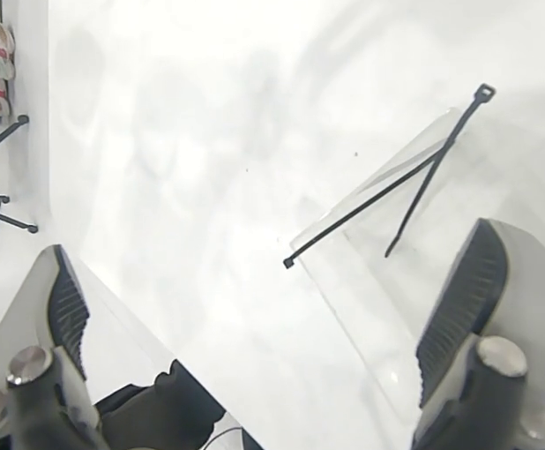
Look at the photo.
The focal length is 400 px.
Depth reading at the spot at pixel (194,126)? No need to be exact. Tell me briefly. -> Somewhere near 276mm.
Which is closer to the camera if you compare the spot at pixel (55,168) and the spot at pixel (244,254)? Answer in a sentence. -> The spot at pixel (244,254) is nearer the lens.
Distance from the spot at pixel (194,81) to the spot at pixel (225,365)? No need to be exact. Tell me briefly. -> 211mm or so.
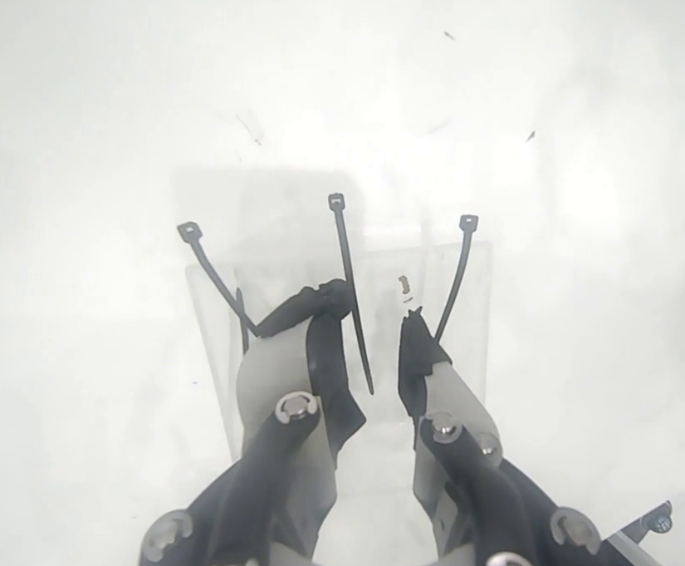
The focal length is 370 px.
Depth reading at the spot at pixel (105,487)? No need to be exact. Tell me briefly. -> Somewhere near 176mm.
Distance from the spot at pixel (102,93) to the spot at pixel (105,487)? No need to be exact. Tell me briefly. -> 166mm or so.
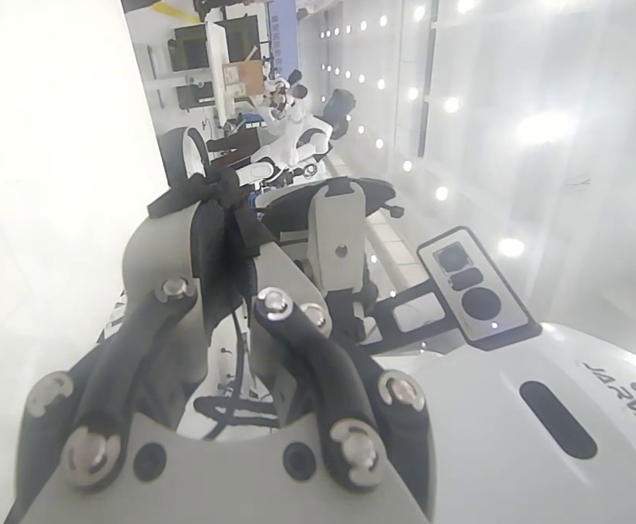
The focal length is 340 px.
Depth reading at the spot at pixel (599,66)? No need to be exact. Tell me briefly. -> Somewhere near 3346mm.
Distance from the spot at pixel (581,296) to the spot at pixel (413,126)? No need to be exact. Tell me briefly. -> 3023mm or so.
